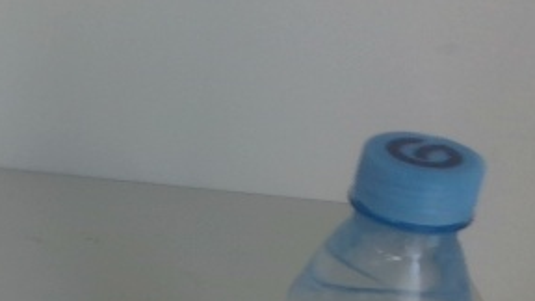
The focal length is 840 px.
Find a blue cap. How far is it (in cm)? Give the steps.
Location: (417, 181)
Edges: (358, 166), (476, 196)
Size in pixels = √((476 - 358)² + (196 - 166)²) = 122 px
Physical size ≈ 3.0 cm
Distance = focal length · physical size / size in pixels = 840 · 3.0 / 122 = 20.7 cm
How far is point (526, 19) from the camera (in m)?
0.513
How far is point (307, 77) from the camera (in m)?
0.533
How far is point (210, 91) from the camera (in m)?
0.538
